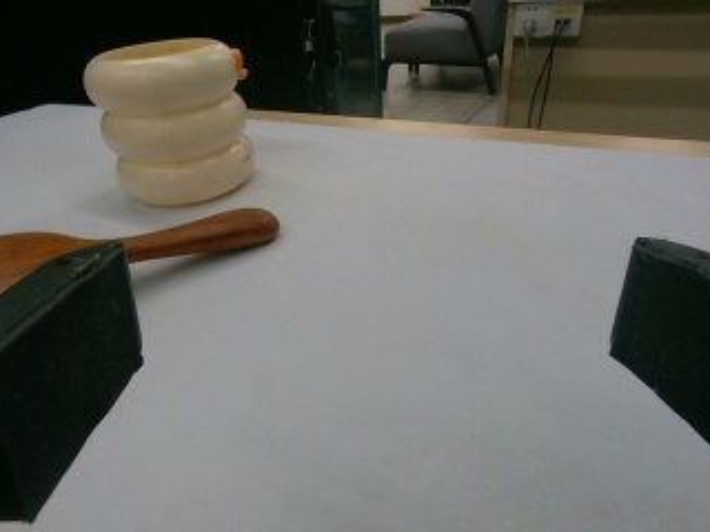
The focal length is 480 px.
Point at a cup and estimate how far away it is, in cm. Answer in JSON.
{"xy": [171, 123], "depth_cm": 31.4}
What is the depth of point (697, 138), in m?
1.231
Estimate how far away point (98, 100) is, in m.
0.313
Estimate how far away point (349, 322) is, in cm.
22.1
